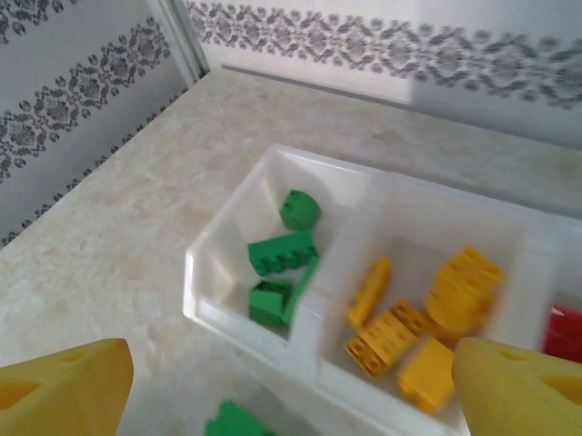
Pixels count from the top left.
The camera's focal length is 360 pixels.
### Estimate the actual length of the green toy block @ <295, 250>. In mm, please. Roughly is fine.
About 62 millimeters.

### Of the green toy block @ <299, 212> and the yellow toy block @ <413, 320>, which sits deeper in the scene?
The green toy block.

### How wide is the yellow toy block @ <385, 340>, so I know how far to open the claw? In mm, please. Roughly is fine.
About 33 millimeters.

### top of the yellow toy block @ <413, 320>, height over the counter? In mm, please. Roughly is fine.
About 25 millimeters.

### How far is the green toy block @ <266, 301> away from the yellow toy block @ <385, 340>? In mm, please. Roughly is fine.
About 103 millimeters.

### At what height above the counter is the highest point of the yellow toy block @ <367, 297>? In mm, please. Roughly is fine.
About 36 millimeters.

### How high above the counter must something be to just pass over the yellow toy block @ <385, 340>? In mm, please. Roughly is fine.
About 26 millimeters.

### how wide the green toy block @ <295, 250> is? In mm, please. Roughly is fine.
About 32 millimeters.

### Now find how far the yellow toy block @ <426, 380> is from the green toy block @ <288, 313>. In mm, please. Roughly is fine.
About 115 millimeters.

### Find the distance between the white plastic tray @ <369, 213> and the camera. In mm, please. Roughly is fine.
About 287 millimeters.

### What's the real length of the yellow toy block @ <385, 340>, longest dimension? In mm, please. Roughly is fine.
About 46 millimeters.

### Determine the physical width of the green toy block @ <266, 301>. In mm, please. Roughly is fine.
About 33 millimeters.

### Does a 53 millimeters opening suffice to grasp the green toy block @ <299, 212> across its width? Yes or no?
Yes.

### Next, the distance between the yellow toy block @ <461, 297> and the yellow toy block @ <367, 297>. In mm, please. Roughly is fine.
About 72 millimeters.

